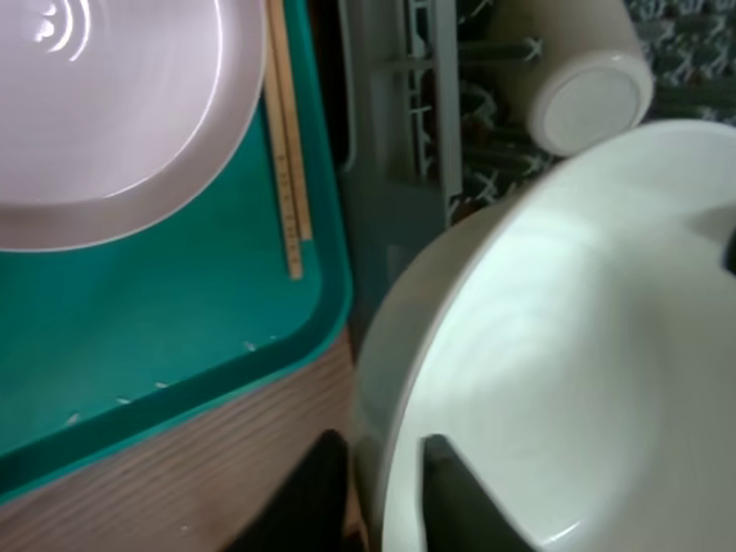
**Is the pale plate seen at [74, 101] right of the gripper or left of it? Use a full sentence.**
Relative to the end effector, the pale plate seen at [74, 101] falls on the left.

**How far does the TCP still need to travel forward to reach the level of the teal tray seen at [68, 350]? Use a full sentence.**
The fingertips would draw even with the teal tray seen at [68, 350] after a forward move of 5.2 inches.

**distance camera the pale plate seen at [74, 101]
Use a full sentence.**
Seen from the camera, the pale plate seen at [74, 101] lies at a depth of 8.3 inches.

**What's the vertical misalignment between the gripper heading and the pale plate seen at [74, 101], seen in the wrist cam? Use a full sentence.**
In the wrist camera image, the vertical offset of the pale plate seen at [74, 101] from the gripper's pointing line is 1.9 inches up.

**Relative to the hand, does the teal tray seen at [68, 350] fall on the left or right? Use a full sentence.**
Compared with the jaws, the teal tray seen at [68, 350] is off to the left.

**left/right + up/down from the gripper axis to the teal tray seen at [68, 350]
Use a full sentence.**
It's 6.1 inches left and 2.6 inches down in the gripper's frame.

